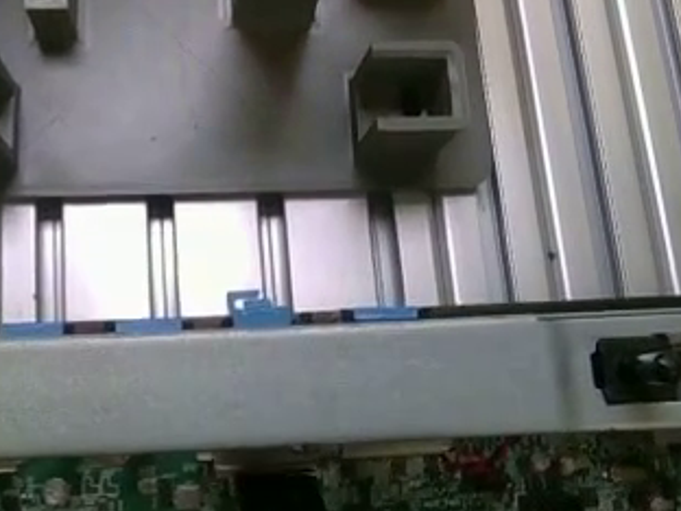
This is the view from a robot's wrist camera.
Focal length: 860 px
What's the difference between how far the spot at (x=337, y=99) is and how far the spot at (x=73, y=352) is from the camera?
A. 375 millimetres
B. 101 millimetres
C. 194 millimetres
C. 194 millimetres
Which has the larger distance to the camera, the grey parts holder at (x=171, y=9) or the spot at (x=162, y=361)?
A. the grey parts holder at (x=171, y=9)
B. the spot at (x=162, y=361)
A. the grey parts holder at (x=171, y=9)
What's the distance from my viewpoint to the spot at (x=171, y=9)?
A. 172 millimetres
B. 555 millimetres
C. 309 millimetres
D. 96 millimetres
C. 309 millimetres
